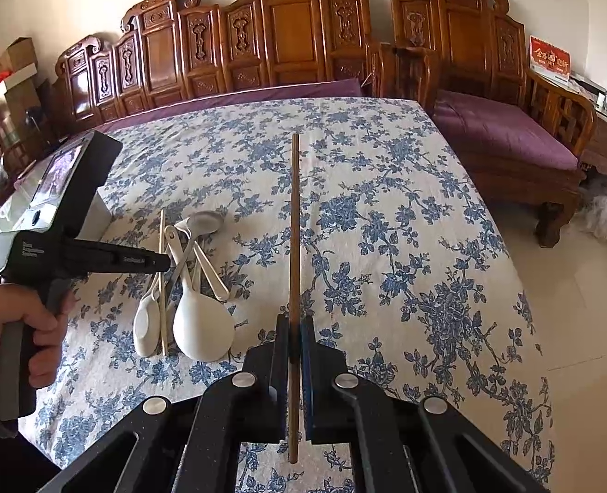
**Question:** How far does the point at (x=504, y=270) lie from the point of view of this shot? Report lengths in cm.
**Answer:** About 24.9 cm.

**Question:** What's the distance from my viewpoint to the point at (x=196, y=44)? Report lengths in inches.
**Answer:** About 42.3 in.

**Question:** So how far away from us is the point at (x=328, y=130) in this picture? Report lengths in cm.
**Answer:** About 49.4 cm.

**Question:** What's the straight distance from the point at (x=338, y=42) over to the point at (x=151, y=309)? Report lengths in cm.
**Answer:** About 127.8 cm.

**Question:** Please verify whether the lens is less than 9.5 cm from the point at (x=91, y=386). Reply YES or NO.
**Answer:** NO.

